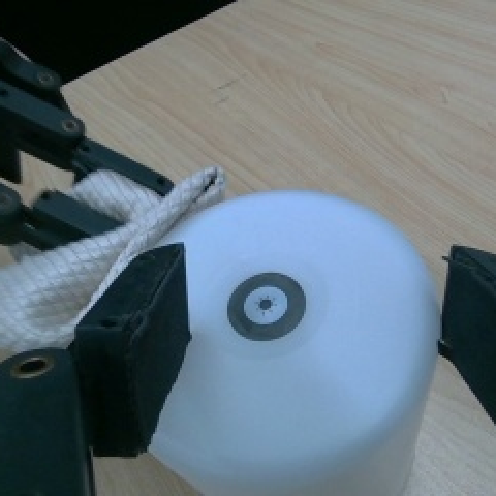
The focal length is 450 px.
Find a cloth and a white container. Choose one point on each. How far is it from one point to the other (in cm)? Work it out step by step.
Cloth: at (15, 308), depth ≈ 12.3 cm
White container: at (292, 414), depth ≈ 7.9 cm
Difference in the image plane ≈ 7.6 cm
Depth difference = 12.3 - 7.9 = 4.4 cm
Straight-line distance = √(difference in the image plane² + depth difference²) = √(7.6² + 4.4²) = 8.8 cm
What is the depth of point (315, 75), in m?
0.396
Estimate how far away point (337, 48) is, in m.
0.417
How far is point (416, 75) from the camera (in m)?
0.369
